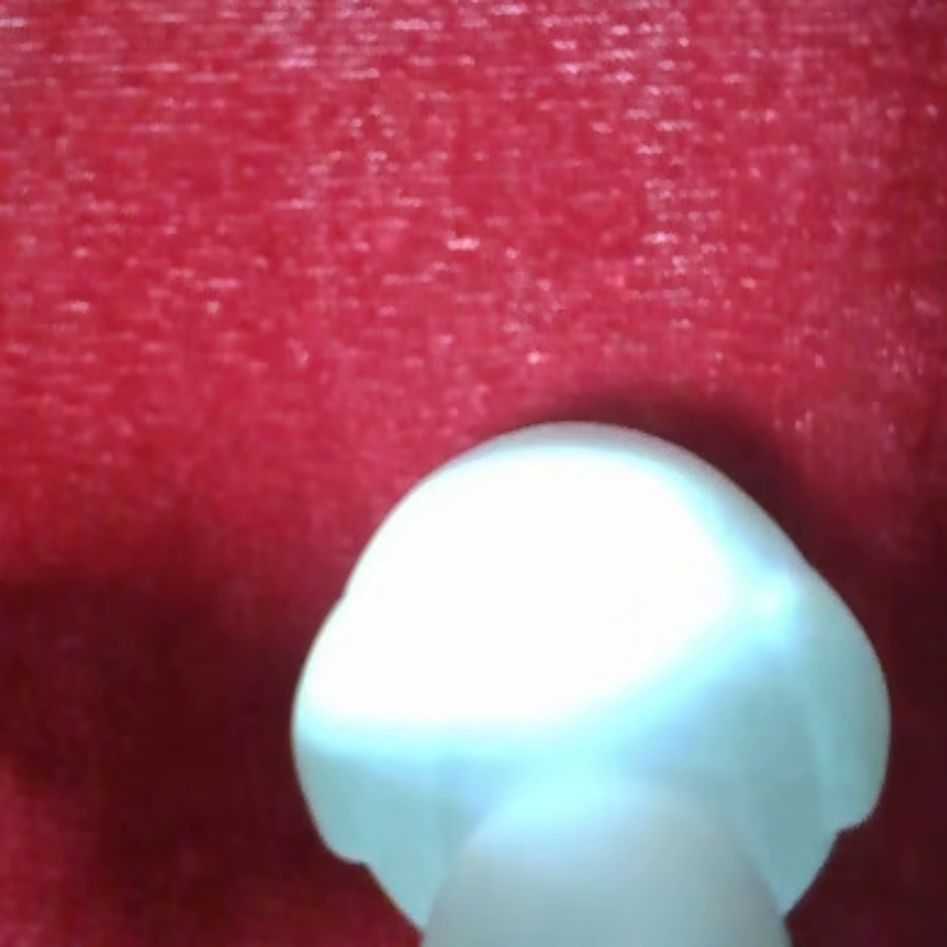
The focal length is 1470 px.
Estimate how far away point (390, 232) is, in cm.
12.2
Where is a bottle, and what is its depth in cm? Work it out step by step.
Location: (590, 721)
Edge pixels: (300, 685), (884, 685)
Span in pixels = 884 - 300 = 584 px
True span ≈ 4.5 cm
Distance = focal length × true span / span in pixels = 1470 × 4.5 / 584 = 11.3 cm
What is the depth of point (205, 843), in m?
0.146
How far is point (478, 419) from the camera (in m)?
0.127
